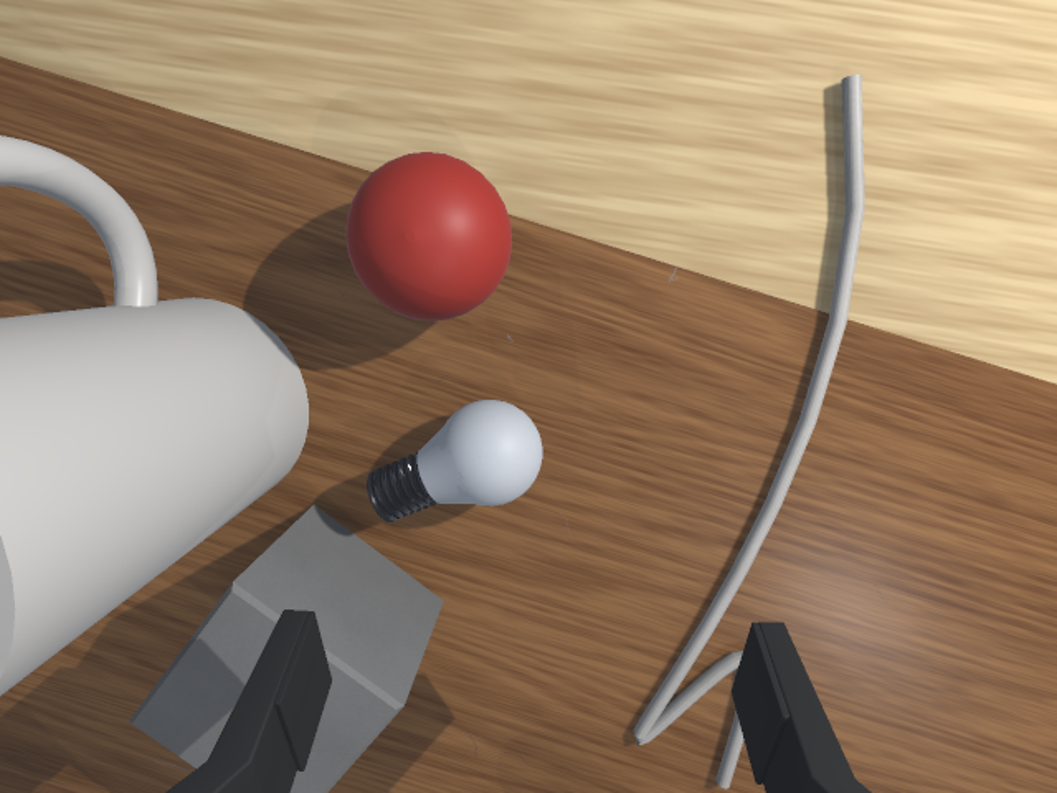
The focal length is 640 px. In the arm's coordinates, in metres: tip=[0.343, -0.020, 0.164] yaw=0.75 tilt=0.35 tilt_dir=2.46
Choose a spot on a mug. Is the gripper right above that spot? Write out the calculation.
Mug: at (124, 428)
Where the gripper would land: (546, 510)
Error right in the picture ≈ -0.079 m
Error up in the picture ≈ 0.045 m
Picture right, in the arm's axes = (cos(yaw), sin(yaw)) = (cos(0.75), sin(0.75)) = (0.732, 0.682)
Picture up, in the arm's axes = (-sin(yaw), cos(yaw)) = (-0.682, 0.732)
Move = error right × picture right + error up × picture up = -0.079 × (0.732, 0.682) + 0.045 × (-0.682, 0.732) = (-0.089, -0.021) m
Goal = tip + move = (0.343, -0.020) + (-0.089, -0.021) = (0.254, -0.041) m
Length of the move = √((-0.089)² + (-0.021)²) = 0.091 m
Lined up (within 0.02 m)? 0.091 ≥ 0.02, so no
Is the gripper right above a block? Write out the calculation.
Block: at (357, 636)
Where the gripper would land: (546, 510)
Error right in the picture ≈ -0.049 m
Error up in the picture ≈ -0.022 m
Picture right, in the arm's axes = (cos(yaw), sin(yaw)) = (cos(0.75), sin(0.75)) = (0.732, 0.682)
Picture up, in the arm's axes = (-sin(yaw), cos(yaw)) = (-0.682, 0.732)
Move = error right × picture right + error up × picture up = -0.049 × (0.732, 0.682) + (-0.022) × (-0.682, 0.732) = (-0.021, -0.050) m
Goal = tip + move = (0.343, -0.020) + (-0.021, -0.050) = (0.322, -0.070) m
Length of the move = √((-0.021)² + (-0.050)²) = 0.054 m
Lined up (within 0.02 m)? 0.054 ≥ 0.02, so no
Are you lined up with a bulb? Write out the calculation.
Bulb: at (463, 463)
Where the gripper would land: (546, 510)
Error right in the picture ≈ -0.022 m
Error up in the picture ≈ 0.025 m
Picture right, in the arm's axes = (cos(yaw), sin(yaw)) = (cos(0.75), sin(0.75)) = (0.732, 0.682)
Picture up, in the arm's axes = (-sin(yaw), cos(yaw)) = (-0.682, 0.732)
Move = error right × picture right + error up × picture up = -0.022 × (0.732, 0.682) + 0.025 × (-0.682, 0.732) = (-0.033, 0.003) m
Goal = tip + move = (0.343, -0.020) + (-0.033, 0.003) = (0.310, -0.017) m
Length of the move = √((-0.033)² + 0.003²) = 0.033 m
Lined up (within 0.02 m)? 0.033 ≥ 0.02, so no
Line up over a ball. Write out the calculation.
Ball: at (428, 237)
Where the gripper would land: (546, 510)
Error right in the picture ≈ -0.028 m
Error up in the picture ≈ 0.083 m
Picture right, in the arm's axes = (cos(yaw), sin(yaw)) = (cos(0.75), sin(0.75)) = (0.732, 0.682)
Picture up, in the arm's axes = (-sin(yaw), cos(yaw)) = (-0.682, 0.732)
Move = error right × picture right + error up × picture up = -0.028 × (0.732, 0.682) + 0.083 × (-0.682, 0.732) = (-0.077, 0.042) m
Goal = tip + move = (0.343, -0.020) + (-0.077, 0.042) = (0.266, 0.022) m
Length of the move = √((-0.077)² + 0.042²) = 0.088 m
Lined up before moving (within 0.02 m)? 0.088 ≥ 0.02, so no
